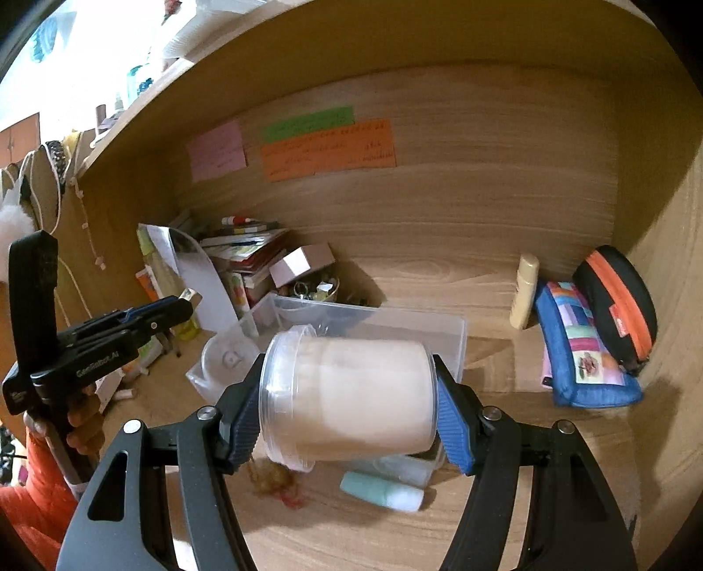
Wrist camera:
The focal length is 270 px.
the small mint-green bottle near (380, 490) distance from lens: 18.1 cm
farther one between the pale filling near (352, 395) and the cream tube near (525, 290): The cream tube
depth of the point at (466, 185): 30.1 cm
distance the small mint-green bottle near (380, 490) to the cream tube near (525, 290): 27.7 cm
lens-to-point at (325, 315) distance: 33.9 cm
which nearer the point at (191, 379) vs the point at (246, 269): The point at (191, 379)
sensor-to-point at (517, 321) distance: 31.8 cm
